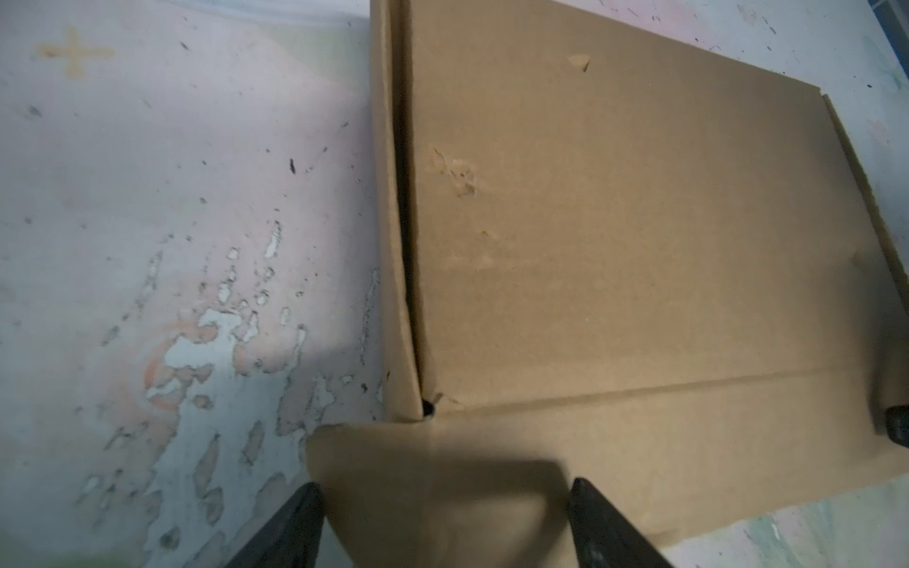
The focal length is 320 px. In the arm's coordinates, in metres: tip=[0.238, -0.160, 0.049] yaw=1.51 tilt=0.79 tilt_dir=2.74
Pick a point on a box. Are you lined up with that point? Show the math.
Box: pixel (645, 314)
Spot straight below the gripper: (444, 484)
Offset right in the picture ~ 0.074 m
Offset up in the picture ~ 0.051 m
Picture right, in the arm's axes = (cos(yaw), sin(yaw)) = (cos(1.51), sin(1.51)) = (0.061, 0.998)
Picture up, in the arm's axes = (-sin(yaw), cos(yaw)) = (-0.998, 0.061)
Move = offset right * picture right + offset up * picture up = 0.074 * (0.061, 0.998) + 0.051 * (-0.998, 0.061) = (-0.046, 0.077) m
Target = tip + move = (0.238, -0.160) + (-0.046, 0.077) = (0.192, -0.083) m
Distance to move = sqrt((-0.046)**2 + 0.077**2) = 0.090 m
Lined up (within 0.02 m)? 0.090 >= 0.02, so no
